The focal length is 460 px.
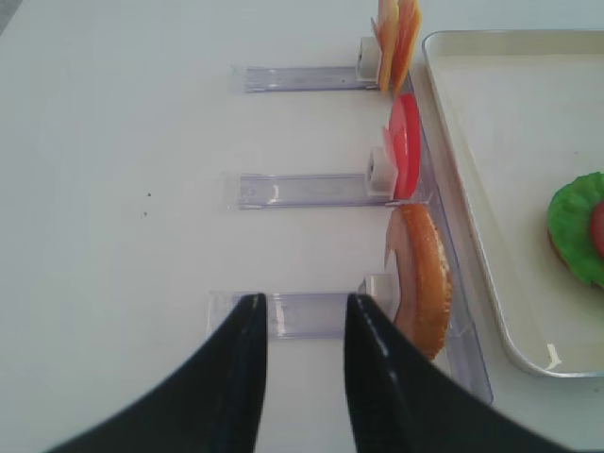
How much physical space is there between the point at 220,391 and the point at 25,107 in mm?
522

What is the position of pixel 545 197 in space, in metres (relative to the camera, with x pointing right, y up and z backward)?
(0.202, 0.006, -0.389)

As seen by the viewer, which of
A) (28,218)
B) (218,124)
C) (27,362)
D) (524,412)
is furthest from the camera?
(218,124)

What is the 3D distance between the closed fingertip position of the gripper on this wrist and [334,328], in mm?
224

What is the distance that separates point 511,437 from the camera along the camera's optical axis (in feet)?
0.20

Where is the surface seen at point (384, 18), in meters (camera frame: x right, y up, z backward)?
(0.075, 0.171, -0.426)

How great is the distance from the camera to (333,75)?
50.5cm

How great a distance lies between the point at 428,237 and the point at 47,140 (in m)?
0.40

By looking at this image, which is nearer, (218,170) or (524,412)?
(524,412)

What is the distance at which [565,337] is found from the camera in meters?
0.32

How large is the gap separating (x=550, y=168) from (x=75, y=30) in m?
0.55

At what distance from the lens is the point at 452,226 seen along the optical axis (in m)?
0.37

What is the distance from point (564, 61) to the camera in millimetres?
491

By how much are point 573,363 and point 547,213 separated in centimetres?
11.4

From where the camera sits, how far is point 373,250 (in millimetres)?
374

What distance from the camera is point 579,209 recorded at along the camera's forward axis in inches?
13.55

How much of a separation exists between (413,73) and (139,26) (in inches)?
13.40

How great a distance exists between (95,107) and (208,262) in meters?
0.24

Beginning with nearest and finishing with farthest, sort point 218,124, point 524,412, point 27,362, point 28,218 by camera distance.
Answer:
point 524,412, point 27,362, point 28,218, point 218,124

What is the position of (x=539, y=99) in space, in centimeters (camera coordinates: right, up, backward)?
(23.3, 10.4, -46.1)

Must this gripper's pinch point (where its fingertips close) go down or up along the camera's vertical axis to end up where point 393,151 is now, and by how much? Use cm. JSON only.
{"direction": "up", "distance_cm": 7.0}

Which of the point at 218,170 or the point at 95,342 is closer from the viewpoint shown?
the point at 95,342

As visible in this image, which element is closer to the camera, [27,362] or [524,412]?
[524,412]

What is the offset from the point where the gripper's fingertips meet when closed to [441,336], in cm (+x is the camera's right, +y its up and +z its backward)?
(7.0, -4.0, -11.9)

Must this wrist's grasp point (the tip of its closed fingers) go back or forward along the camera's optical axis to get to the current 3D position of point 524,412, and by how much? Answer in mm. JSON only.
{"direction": "forward", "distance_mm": 170}

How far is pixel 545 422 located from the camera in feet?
0.94

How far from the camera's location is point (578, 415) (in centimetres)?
28.9
